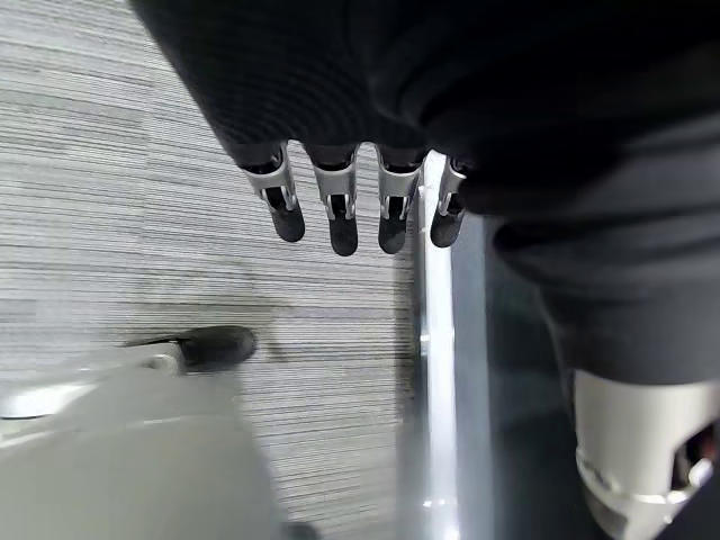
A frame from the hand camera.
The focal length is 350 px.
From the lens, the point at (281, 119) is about 8 centimeters away.
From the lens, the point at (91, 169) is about 46 centimeters away.
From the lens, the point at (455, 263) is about 47 centimeters away.
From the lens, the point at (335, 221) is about 18 centimeters away.
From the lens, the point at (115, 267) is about 46 centimeters away.
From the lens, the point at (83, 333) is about 44 centimeters away.
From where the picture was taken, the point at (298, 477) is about 51 centimeters away.
